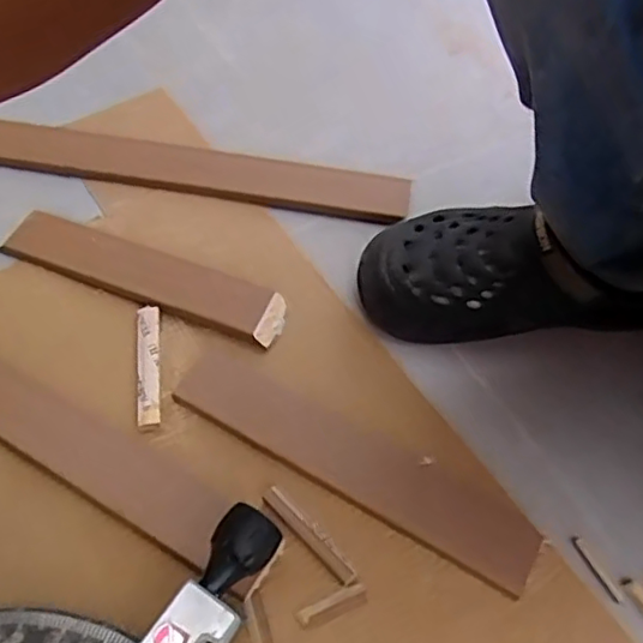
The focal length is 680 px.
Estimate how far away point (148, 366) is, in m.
0.559
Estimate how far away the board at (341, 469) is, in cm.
53.1
